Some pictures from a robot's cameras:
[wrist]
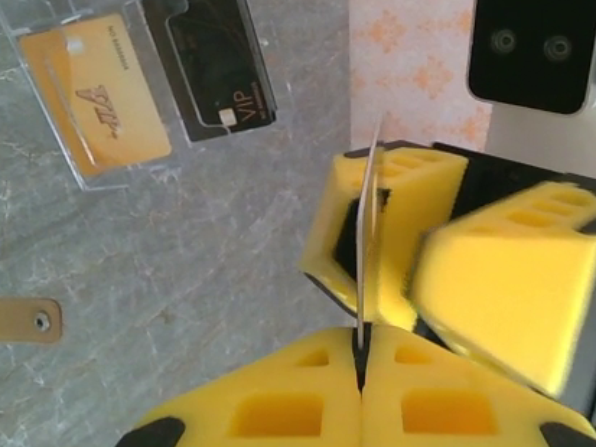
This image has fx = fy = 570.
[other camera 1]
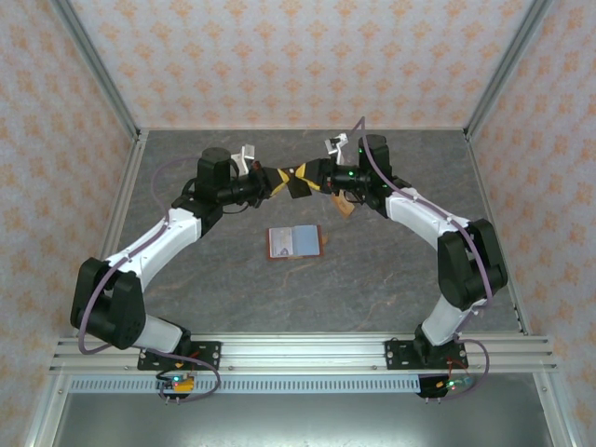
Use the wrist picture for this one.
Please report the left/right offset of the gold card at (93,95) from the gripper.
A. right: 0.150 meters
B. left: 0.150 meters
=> B
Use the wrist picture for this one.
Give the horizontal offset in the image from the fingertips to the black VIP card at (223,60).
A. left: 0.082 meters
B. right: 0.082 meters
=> A
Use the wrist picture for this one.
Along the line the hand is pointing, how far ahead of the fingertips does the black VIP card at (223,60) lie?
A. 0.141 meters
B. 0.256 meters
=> B
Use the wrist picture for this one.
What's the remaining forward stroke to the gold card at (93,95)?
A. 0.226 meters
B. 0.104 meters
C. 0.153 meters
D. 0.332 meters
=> A
